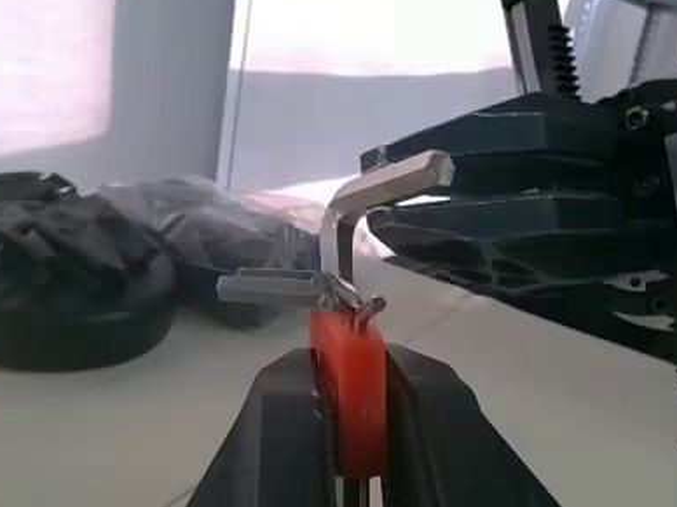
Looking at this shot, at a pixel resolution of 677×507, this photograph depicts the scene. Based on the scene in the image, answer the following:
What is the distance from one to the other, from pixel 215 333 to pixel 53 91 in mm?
470

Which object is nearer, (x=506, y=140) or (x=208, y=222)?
(x=506, y=140)

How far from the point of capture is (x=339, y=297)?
0.090 metres

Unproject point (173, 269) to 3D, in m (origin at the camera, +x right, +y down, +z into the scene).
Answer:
(-0.135, 0.013, 0.552)

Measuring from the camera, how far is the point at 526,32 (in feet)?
0.655

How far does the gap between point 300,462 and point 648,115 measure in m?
0.121

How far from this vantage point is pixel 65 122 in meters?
0.872

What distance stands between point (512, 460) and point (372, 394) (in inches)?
0.74

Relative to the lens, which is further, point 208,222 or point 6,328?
point 208,222

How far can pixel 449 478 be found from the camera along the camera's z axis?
6.7cm

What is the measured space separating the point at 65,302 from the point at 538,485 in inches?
17.33

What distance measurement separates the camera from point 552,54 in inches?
7.79

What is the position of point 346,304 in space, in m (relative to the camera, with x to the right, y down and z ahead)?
(0.001, 0.007, 0.089)

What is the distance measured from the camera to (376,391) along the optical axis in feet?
0.272

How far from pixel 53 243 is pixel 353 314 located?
0.447 m

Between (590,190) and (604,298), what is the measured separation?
0.128 ft

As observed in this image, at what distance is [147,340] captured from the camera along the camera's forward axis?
1.632ft

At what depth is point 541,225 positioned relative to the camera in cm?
12.7

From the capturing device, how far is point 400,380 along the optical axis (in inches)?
3.23

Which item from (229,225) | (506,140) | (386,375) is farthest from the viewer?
(229,225)

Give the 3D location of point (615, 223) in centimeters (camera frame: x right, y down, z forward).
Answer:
(5.5, -0.6, 14.5)

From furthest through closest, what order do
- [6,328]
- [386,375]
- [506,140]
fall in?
[6,328]
[506,140]
[386,375]
